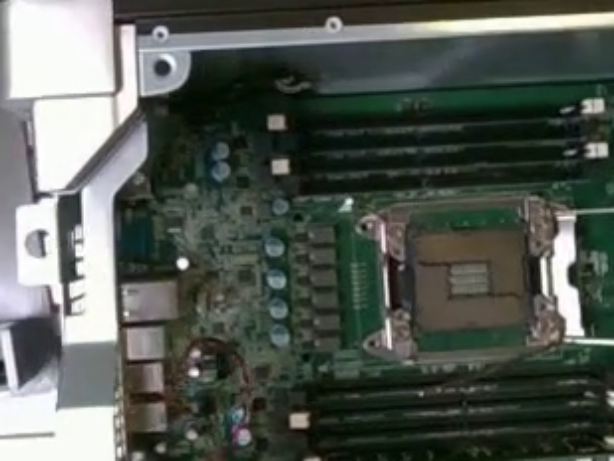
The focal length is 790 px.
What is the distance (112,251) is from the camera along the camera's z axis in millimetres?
233

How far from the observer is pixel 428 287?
1.244ft

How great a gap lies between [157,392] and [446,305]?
0.463ft

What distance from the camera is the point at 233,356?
1.215 feet

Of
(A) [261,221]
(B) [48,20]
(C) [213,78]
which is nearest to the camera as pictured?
(B) [48,20]

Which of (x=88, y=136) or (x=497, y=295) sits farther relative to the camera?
(x=497, y=295)

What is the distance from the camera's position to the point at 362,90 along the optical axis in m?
0.378

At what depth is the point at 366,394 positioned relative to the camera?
373 millimetres

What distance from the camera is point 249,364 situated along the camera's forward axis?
0.371 m

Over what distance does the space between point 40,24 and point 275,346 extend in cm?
20.2

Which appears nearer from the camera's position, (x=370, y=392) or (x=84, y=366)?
(x=84, y=366)

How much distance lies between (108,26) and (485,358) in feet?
0.809

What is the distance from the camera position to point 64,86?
0.708ft

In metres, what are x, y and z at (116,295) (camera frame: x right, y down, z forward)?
(-0.059, 0.020, 0.237)

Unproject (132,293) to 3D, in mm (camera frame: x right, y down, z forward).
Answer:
(-77, 27, 337)

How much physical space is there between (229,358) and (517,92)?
0.187 m

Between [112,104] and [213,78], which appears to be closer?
[112,104]

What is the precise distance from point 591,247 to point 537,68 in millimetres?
94

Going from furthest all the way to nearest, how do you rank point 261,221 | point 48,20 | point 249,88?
point 261,221
point 249,88
point 48,20

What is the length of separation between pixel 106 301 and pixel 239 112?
0.160 metres

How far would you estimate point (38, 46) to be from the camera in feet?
0.705

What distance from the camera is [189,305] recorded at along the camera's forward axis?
36.7 cm

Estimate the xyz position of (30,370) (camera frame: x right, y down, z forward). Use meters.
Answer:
(-0.130, 0.066, 0.360)
